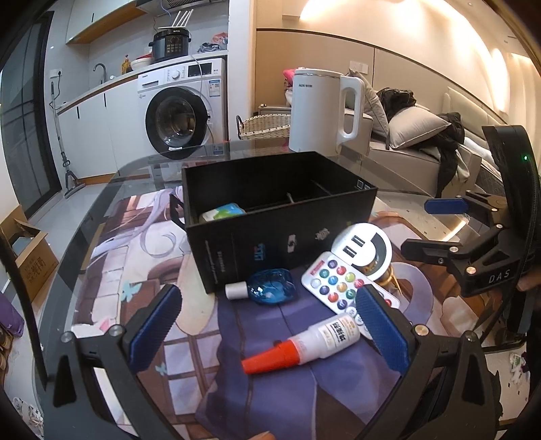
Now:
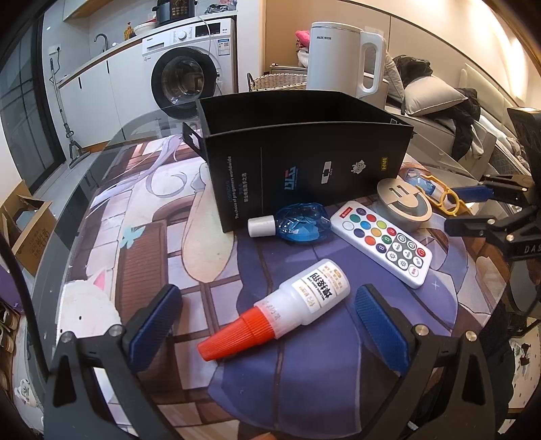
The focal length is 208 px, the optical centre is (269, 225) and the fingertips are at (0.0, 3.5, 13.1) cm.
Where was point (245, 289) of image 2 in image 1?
[223, 341]
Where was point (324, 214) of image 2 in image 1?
[289, 278]
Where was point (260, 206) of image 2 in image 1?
[235, 273]
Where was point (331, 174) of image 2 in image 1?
[296, 244]
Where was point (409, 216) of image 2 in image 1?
[376, 268]
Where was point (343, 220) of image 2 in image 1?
[312, 277]
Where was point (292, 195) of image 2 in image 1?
[262, 263]
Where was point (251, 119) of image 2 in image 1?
[229, 191]
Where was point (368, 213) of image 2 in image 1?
[339, 265]
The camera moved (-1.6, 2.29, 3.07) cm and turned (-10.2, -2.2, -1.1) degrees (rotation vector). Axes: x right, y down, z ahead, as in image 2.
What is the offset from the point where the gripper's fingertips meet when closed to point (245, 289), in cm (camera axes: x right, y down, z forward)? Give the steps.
In image 1: (223, 341)
Lens distortion: too large to triangulate
Depth by eye ~ 12.1 cm
Right of the camera ~ -1.5 cm
Down from the camera ~ 3.9 cm
Offset = (right, down, depth) - fingertips = (-1.5, 3.9, 12.1) - (0.0, 3.5, 13.1) = (-1.5, 0.4, -1.0) cm
Is that point where the fingertips would close? yes
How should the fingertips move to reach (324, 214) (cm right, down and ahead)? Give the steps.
In image 1: (289, 278)
Lens distortion: small
Without the rotation = (289, 278) rotated by (10.2, 2.2, 1.1) degrees = (296, 240)
Parallax in x = 296 - 324 = -28 px
Pixels from centre = 296 - 269 = 27 px
Depth = (focal length * move right - pixels from centre * move ahead) / parallax = (208 * (-1.6) - 27 * 3.07) / (-28) = (-332.8 - 82.89) / (-28) = -415.69 / (-28) = 14.8 cm
Right of the camera = (x - centre x) * depth / focal length = (324 - 269) * 14.8 / 208 = 3.9 cm
Down from the camera = (y - centre y) * depth / focal length = (214 - 225) * 14.8 / 208 = -0.8 cm
Offset = (right, down, depth) - fingertips = (3.9, -0.8, 14.8) - (0.0, 3.5, 13.1) = (3.9, -4.3, 1.7) cm
Is that point where the fingertips would close? no
